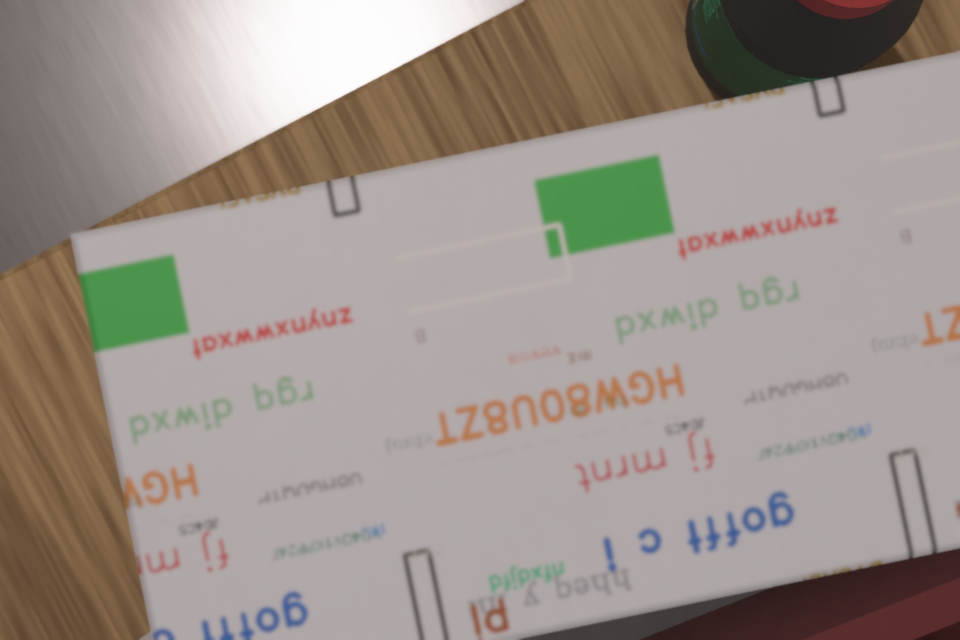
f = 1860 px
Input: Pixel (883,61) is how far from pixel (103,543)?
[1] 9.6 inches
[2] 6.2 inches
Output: [1] 9.6 inches
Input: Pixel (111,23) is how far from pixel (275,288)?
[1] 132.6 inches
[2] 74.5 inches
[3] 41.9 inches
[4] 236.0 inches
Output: [3] 41.9 inches
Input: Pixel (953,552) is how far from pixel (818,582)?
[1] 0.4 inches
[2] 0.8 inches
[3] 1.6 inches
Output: [3] 1.6 inches
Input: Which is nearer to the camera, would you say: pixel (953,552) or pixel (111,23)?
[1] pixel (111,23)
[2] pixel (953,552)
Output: [2] pixel (953,552)
